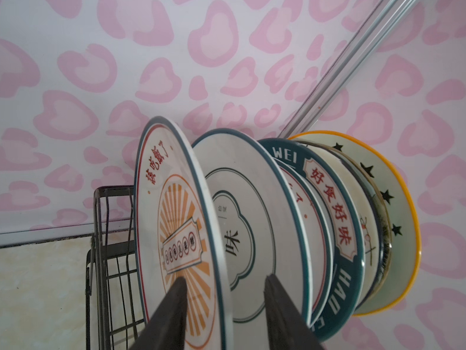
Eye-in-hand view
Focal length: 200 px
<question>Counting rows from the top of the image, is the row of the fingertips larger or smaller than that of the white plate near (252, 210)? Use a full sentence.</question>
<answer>The row number is larger for the fingertips.</answer>
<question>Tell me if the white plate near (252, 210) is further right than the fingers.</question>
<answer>Yes.</answer>
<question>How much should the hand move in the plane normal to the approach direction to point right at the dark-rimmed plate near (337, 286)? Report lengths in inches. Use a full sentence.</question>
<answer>The sideways and vertical offset from the gripper's axis to the dark-rimmed plate near (337, 286) is 3.8 inches to the right and 2.6 inches down.</answer>
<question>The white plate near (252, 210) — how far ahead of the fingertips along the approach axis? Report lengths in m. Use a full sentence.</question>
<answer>For the fingertips to be even with the white plate near (252, 210), the arm must advance 0.072 metres.</answer>
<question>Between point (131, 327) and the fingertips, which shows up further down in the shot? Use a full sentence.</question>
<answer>Point (131, 327) is further down in the shot.</answer>
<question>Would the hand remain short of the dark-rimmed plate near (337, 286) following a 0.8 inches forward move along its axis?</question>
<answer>Yes.</answer>
